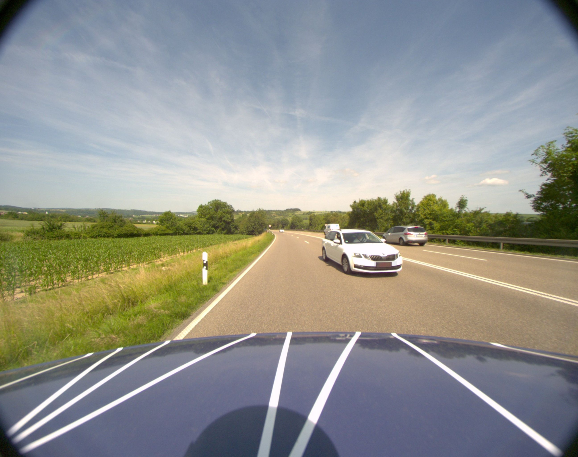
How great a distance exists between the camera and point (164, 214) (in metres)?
47.6

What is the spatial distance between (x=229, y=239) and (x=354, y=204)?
26445 mm

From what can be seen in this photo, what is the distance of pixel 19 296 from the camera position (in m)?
7.76

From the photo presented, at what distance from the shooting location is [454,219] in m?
20.4

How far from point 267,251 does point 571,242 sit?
16.7 metres

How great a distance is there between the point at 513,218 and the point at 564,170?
16.3ft

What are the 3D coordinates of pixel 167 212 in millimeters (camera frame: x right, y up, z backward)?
(-28634, 4360, -47278)

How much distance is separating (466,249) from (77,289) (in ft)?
70.1

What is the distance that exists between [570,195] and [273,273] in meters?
17.1

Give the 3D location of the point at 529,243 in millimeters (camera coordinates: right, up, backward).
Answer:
(12454, -675, -10547)

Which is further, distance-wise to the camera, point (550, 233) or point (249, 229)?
point (249, 229)

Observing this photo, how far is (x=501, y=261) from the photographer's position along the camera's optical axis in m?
9.47

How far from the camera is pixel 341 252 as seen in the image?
7.76m

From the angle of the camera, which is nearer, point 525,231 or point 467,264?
point 467,264

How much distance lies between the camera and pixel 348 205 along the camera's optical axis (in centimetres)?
4419

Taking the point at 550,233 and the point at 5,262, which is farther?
the point at 5,262

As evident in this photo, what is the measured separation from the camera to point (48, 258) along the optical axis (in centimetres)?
1401

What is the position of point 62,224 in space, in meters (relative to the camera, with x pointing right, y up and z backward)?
(-33.61, 0.87, -29.95)

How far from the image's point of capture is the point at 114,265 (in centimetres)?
1199

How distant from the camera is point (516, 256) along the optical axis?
10.6 meters

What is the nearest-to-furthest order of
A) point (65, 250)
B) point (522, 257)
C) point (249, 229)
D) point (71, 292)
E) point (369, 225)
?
point (71, 292)
point (522, 257)
point (65, 250)
point (369, 225)
point (249, 229)

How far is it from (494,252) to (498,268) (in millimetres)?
5489

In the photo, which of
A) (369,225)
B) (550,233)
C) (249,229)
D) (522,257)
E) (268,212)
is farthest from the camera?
(268,212)
